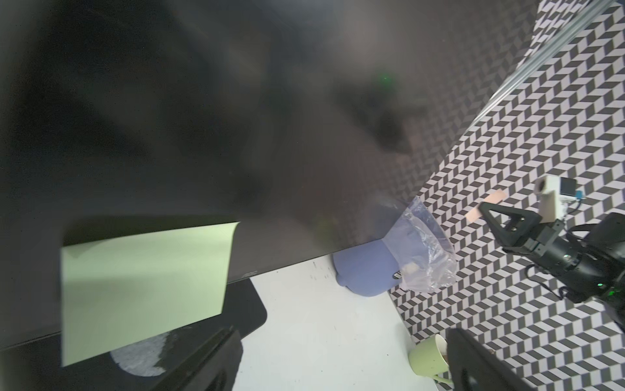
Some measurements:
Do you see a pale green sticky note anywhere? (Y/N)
Y

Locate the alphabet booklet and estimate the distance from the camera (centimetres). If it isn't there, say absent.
absent

